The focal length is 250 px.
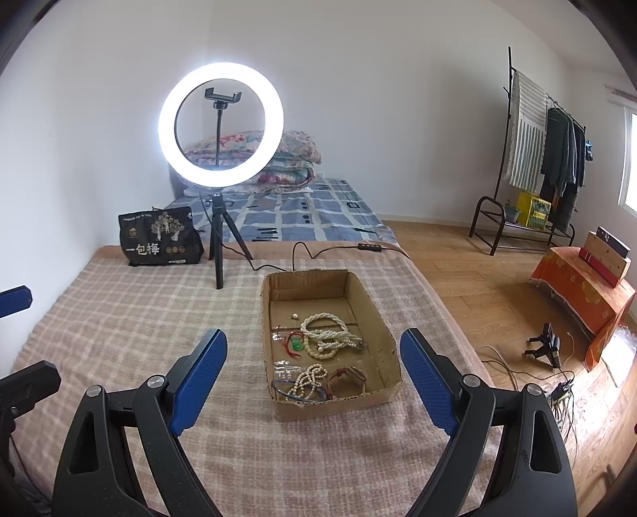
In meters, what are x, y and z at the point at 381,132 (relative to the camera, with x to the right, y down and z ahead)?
(0.479, -0.927, 1.499)

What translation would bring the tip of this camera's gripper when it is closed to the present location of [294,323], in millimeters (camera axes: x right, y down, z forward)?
(-33, 66, 283)

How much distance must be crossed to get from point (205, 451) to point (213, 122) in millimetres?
1735

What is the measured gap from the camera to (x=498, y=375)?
0.626 metres

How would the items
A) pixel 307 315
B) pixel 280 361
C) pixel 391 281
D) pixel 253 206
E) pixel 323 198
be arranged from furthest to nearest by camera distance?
pixel 323 198 → pixel 253 206 → pixel 391 281 → pixel 307 315 → pixel 280 361

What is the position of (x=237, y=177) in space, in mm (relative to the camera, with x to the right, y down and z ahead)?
(-149, -171, 445)

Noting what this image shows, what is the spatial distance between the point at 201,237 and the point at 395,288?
23.30 inches

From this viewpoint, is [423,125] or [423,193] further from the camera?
[423,193]

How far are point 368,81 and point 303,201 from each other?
1065mm

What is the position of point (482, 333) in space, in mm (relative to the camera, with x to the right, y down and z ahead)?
(705, 288, 814)

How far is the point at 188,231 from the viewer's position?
0.538 meters

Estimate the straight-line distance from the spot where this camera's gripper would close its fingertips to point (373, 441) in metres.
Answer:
0.225

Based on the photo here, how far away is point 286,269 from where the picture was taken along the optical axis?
57.3 cm

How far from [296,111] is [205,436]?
1702 millimetres

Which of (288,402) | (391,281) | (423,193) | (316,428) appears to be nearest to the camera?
(288,402)

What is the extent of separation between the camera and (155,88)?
0.714 m

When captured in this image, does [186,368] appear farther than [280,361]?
No

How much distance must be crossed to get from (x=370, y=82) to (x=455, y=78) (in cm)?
73.5

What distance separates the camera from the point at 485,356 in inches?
27.88

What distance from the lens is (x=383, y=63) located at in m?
1.215

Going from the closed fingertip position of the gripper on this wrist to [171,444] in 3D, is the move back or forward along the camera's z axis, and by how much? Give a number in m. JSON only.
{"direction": "back", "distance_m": 0.086}

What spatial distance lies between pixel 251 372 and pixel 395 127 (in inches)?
68.79

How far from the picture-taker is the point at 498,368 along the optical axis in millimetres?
651

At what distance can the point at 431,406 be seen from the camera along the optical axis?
0.073 metres

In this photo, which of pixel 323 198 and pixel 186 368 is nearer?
pixel 186 368

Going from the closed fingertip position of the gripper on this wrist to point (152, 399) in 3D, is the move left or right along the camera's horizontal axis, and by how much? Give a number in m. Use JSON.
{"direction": "left", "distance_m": 0.053}

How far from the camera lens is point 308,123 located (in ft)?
4.771
